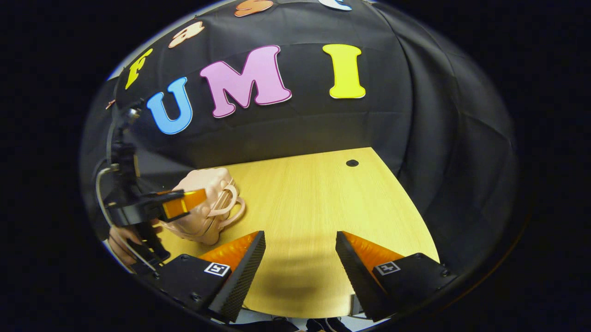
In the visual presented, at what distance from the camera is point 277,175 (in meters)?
0.66

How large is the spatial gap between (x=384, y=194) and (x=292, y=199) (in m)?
0.32

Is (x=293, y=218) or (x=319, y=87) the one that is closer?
(x=293, y=218)

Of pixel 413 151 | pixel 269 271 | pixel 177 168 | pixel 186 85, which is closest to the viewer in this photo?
pixel 269 271

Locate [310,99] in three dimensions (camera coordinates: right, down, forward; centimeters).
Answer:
(6.1, -33.5, 54.7)

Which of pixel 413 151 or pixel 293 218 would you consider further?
pixel 413 151

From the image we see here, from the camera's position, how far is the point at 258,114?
0.59 m

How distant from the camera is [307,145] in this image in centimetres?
71.3

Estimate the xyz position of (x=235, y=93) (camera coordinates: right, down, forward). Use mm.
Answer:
(-251, -368, 506)

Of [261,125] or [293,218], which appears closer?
[293,218]

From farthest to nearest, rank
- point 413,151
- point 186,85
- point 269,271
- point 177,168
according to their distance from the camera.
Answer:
point 177,168, point 413,151, point 186,85, point 269,271

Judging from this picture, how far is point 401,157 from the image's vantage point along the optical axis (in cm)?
72.0

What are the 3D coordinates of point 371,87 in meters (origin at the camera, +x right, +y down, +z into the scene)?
(0.331, -0.414, 0.490)

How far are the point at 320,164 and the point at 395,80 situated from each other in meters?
0.61

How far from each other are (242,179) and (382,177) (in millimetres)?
619

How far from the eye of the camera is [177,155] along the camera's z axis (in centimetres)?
72.2

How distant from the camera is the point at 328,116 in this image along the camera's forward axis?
0.60m

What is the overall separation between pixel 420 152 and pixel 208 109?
1.06 m

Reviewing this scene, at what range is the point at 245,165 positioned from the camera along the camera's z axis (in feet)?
2.63

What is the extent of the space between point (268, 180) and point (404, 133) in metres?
0.76

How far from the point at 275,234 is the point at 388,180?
44.3cm

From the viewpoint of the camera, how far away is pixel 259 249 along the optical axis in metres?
0.12

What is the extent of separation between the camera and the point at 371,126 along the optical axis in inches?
24.57
